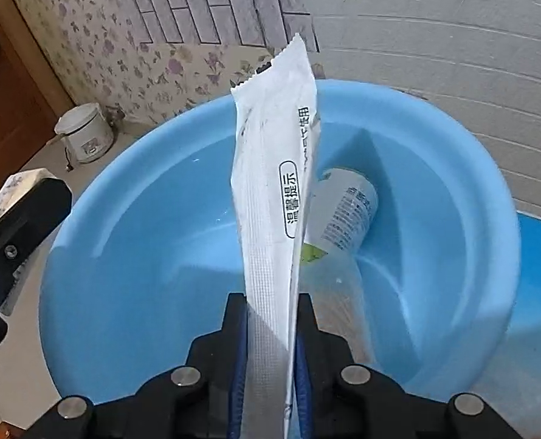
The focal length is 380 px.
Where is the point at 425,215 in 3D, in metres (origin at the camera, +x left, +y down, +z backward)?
(-0.096, -0.002, -0.217)

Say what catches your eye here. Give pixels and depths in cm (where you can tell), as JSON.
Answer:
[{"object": "white sachet", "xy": [275, 202], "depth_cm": 12.7}, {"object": "clear bottle", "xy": [341, 214]}, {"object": "light-blue plastic basin", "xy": [156, 226], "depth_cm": 26.8}]

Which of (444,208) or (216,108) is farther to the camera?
(216,108)

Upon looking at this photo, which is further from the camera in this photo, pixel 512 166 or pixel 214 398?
pixel 512 166

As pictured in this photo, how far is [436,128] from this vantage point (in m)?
0.196

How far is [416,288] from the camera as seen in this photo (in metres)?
0.220

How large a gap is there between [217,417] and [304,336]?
3.4 cm

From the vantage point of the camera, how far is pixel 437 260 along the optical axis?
0.198 m

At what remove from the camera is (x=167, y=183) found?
27.0 cm

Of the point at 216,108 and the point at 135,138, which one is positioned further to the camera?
the point at 135,138

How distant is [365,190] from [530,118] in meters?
0.545

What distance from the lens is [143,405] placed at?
0.065 meters

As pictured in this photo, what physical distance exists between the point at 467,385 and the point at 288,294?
2.71 inches

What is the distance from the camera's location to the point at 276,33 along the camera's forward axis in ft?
2.525

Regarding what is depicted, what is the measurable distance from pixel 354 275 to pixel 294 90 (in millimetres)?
116

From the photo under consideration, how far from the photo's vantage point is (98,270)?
0.714 feet

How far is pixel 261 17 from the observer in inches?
29.80

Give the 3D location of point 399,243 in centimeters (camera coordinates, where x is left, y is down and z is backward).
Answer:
(-8.8, 1.7, -24.3)
